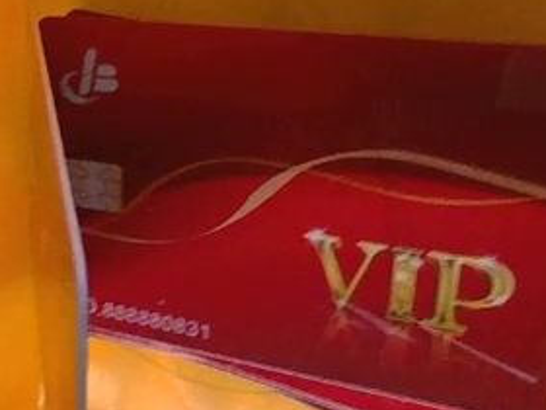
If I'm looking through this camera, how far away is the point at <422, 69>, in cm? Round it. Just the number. 12
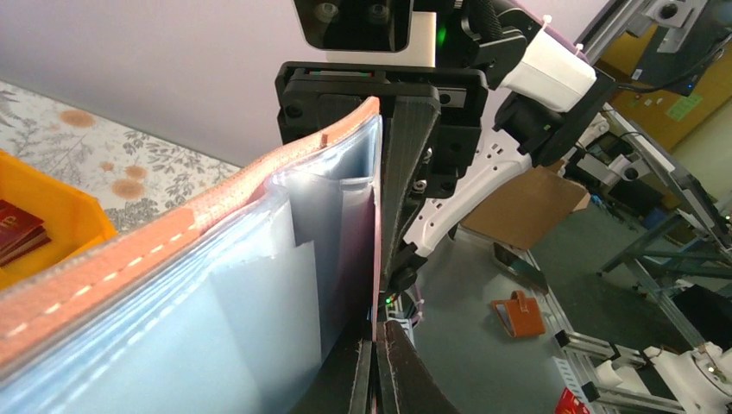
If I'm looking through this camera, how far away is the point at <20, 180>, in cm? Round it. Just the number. 41
